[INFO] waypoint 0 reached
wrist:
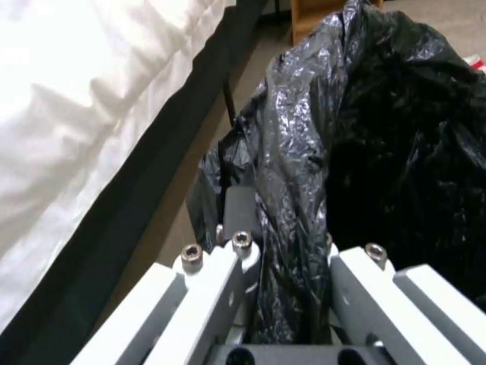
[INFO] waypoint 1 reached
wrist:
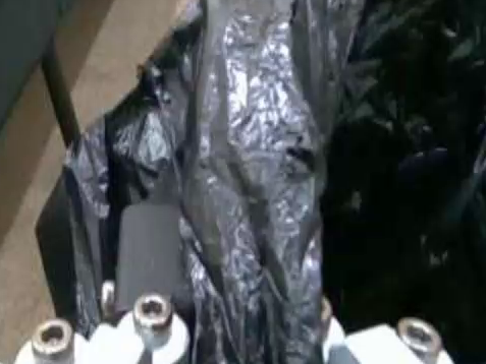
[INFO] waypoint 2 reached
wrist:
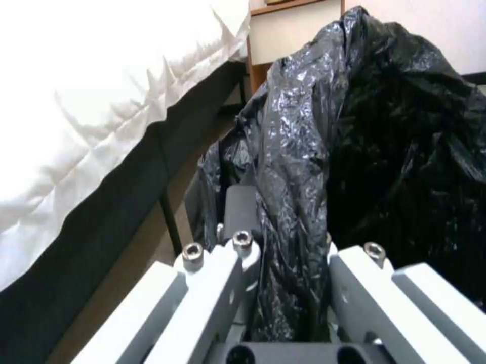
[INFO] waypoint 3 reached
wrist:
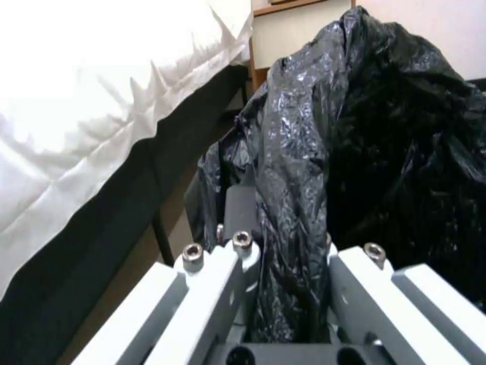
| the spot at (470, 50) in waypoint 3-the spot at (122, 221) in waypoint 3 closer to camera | the spot at (122, 221) in waypoint 3 |
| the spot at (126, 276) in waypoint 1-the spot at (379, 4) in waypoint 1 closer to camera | the spot at (126, 276) in waypoint 1 |
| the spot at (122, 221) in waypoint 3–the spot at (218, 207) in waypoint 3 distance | 368mm |
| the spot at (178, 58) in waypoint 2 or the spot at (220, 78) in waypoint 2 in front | the spot at (178, 58) in waypoint 2 |
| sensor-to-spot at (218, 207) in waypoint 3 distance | 134mm |
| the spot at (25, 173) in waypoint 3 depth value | 231mm |
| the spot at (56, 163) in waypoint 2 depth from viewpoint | 275mm |
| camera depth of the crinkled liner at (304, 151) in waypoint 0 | 100mm |
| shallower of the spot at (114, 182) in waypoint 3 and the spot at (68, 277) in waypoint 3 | the spot at (68, 277) in waypoint 3 |
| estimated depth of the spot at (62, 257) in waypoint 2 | 344mm |
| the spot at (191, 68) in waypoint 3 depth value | 580mm |
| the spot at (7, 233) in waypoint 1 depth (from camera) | 629mm |
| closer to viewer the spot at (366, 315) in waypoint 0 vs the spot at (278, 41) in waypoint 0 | the spot at (366, 315) in waypoint 0 |
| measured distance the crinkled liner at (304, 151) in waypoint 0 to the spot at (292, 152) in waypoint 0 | 5mm |
